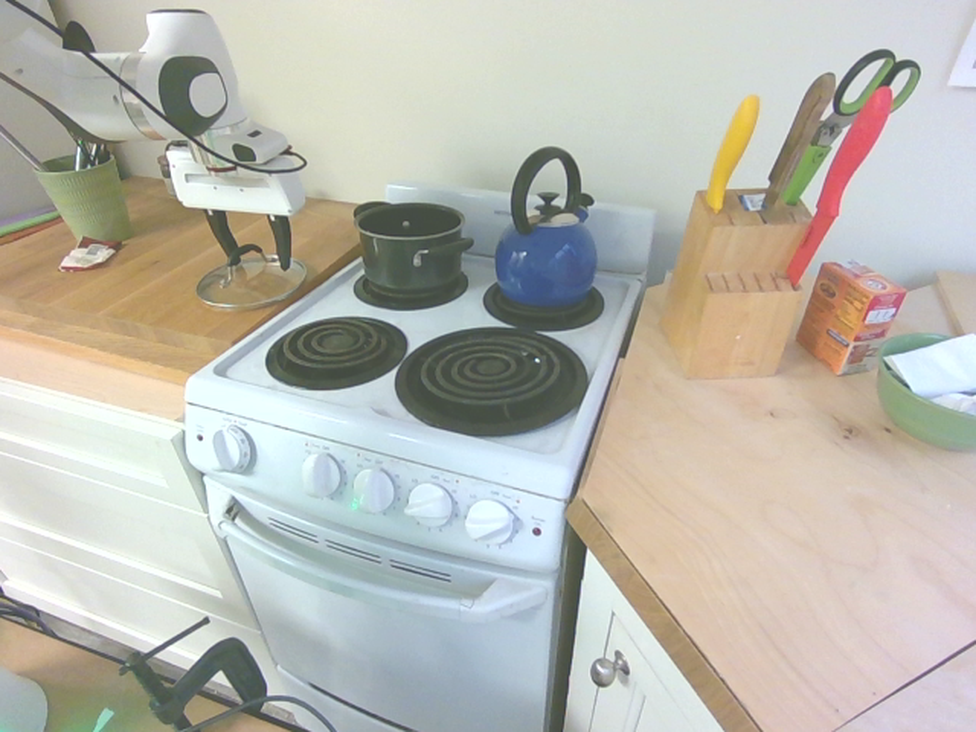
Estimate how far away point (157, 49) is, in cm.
66.7
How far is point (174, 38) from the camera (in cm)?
68.3
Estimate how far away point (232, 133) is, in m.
0.782
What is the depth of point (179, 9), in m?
0.698
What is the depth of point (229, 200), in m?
0.854
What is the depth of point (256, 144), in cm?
78.0
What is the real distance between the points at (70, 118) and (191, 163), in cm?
16.6
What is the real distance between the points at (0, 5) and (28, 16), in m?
0.024
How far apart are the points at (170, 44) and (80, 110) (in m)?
0.125
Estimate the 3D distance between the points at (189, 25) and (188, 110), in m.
0.113
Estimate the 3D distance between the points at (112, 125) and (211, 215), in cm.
21.2
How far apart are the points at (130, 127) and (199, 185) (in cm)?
16.9
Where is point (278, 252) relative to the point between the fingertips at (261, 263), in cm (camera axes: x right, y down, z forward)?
4.0, -0.9, -3.9
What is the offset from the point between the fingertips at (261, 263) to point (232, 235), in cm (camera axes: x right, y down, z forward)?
-3.9, -4.0, -1.4
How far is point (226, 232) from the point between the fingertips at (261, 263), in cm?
6.6
